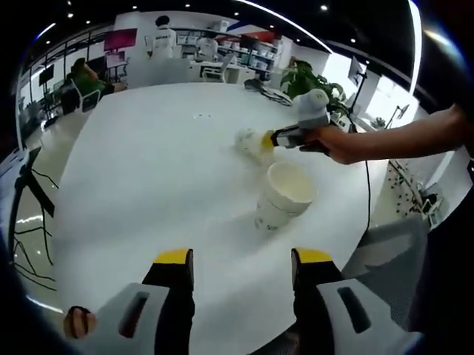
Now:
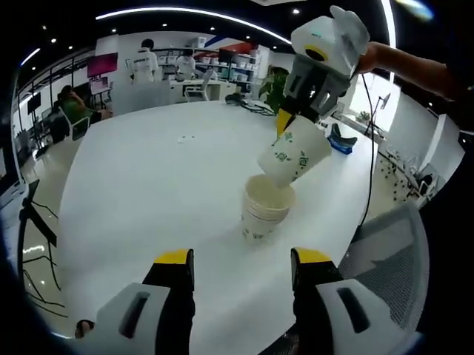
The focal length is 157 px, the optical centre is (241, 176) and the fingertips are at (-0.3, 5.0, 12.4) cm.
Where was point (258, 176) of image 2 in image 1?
[280, 164]
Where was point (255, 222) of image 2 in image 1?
[273, 213]
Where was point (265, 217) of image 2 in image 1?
[285, 208]
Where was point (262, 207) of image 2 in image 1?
[283, 198]
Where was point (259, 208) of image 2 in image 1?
[280, 198]
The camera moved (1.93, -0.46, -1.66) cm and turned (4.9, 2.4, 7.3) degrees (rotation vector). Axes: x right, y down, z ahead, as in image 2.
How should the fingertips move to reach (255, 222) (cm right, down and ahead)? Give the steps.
Match in image 1: (273, 213)
Lens distortion: small
With the camera's turn undone = (273, 213) rotated by (-4.9, -2.4, -7.3) degrees = (272, 223)
Shift in x = 272 - 255 = 17 px
Pixels from centre = 272 - 241 = 31 px
Depth = (focal length × move right - pixels from centre × move ahead) / shift = (157 × 1.93 - 31 × (-1.66)) / 17 = (303.01 - (-51.46)) / 17 = 354.47 / 17 = 20.9 cm
Right of the camera ≈ 2.0 cm
Down from the camera ≈ 6.4 cm
Offset = (right, down, depth) - fingertips = (2.0, 6.4, 20.9) - (-0.3, 5.0, 12.4) = (2.3, 1.4, 8.5) cm
Between the fingers? no
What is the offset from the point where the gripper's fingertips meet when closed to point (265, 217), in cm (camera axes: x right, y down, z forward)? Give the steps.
Match in image 1: (285, 208)
Lens distortion: too large to triangulate
Depth by eye ≈ 19.9 cm
Right of the camera ≈ 3.2 cm
Down from the camera ≈ 5.3 cm
Offset = (right, down, depth) - fingertips = (3.2, 5.3, 19.9) - (-0.3, 5.0, 12.4) = (3.5, 0.3, 7.5) cm
Between the fingers? no
